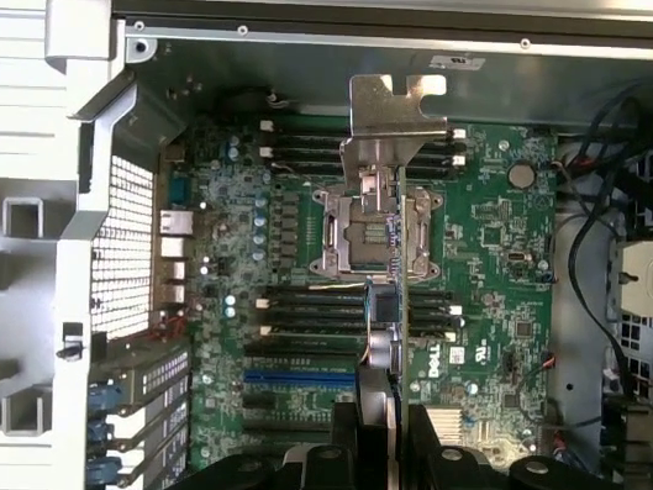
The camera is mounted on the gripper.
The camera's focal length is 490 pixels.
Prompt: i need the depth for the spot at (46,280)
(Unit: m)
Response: 0.407 meters

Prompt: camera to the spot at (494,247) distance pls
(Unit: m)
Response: 0.382 meters

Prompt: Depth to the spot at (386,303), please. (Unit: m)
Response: 0.166 meters

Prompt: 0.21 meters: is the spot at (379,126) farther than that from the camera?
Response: no

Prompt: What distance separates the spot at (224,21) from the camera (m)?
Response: 0.241 meters

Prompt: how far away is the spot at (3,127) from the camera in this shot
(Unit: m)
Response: 0.415 meters

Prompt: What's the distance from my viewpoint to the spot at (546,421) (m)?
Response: 0.377 meters

